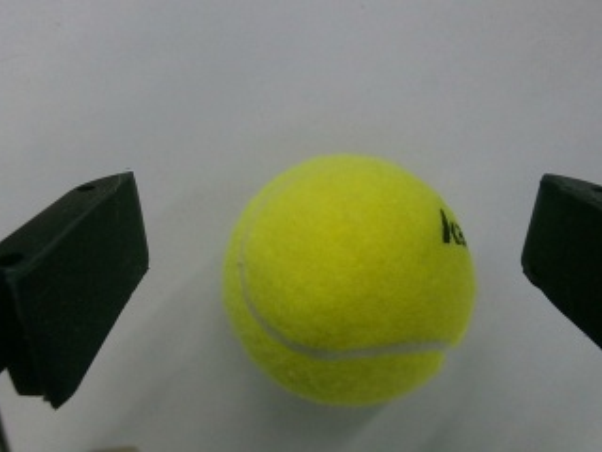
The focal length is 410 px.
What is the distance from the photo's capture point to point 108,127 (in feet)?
0.508

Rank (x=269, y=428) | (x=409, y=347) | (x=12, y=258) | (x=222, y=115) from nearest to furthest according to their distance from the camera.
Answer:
1. (x=12, y=258)
2. (x=409, y=347)
3. (x=269, y=428)
4. (x=222, y=115)

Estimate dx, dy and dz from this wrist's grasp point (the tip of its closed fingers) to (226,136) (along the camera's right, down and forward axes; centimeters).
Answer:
(-3.5, -2.9, 4.8)

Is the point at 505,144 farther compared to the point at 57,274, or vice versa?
the point at 505,144

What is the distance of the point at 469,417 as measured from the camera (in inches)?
5.38

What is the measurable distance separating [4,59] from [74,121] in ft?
0.130

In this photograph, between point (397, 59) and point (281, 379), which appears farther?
point (397, 59)

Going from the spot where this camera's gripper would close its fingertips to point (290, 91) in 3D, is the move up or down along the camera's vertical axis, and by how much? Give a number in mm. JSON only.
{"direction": "up", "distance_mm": 49}

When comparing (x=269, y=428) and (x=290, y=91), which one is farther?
(x=290, y=91)

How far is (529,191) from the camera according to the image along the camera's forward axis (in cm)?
15.7

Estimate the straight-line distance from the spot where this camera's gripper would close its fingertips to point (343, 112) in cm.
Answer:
6.7

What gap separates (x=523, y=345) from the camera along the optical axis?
0.143m

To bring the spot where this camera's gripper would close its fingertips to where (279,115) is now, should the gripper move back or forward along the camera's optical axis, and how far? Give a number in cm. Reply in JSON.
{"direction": "forward", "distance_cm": 5.1}

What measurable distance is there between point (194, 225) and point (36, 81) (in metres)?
0.085

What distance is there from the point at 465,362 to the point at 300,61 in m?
0.130

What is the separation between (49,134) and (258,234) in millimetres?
111

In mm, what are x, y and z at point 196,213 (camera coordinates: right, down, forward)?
(-38, -4, 148)

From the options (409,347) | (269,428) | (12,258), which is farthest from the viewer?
(269,428)

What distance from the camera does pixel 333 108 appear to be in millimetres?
160

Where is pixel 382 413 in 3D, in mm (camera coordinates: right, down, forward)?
(27, 63, 135)

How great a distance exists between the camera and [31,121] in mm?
154

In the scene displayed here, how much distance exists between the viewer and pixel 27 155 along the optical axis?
0.496ft

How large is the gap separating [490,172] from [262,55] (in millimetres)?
101

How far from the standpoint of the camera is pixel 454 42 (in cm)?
17.1

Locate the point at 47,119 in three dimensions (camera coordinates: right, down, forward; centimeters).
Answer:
(-9.5, -4.0, 15.5)

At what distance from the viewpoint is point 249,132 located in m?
0.156

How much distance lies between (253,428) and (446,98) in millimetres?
143
